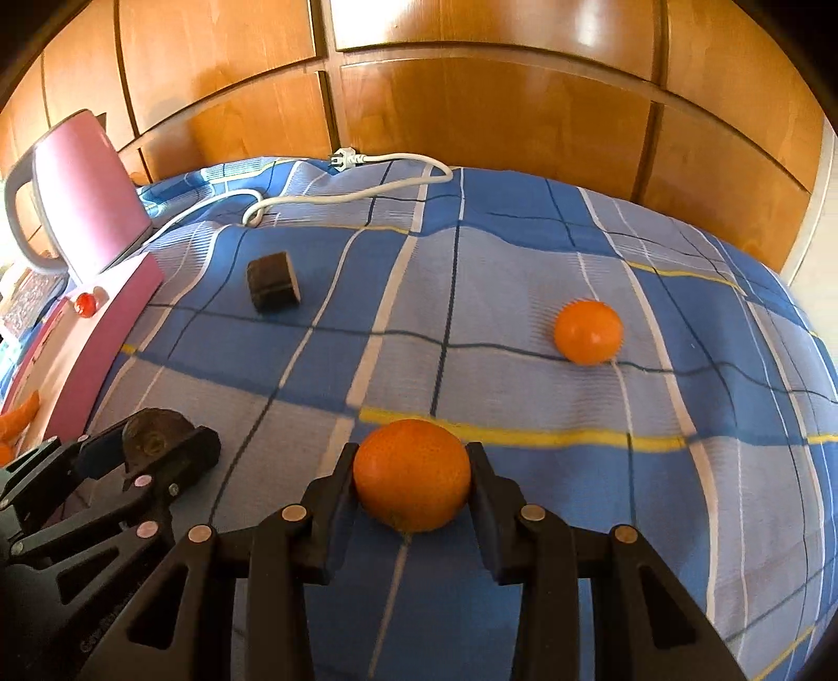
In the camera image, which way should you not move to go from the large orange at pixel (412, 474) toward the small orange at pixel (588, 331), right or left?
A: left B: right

A: left

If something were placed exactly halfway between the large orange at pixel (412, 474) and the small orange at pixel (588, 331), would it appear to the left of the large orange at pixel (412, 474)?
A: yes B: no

B: no

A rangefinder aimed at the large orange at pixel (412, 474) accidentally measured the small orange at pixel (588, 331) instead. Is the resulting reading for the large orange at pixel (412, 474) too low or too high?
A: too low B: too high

B: too high

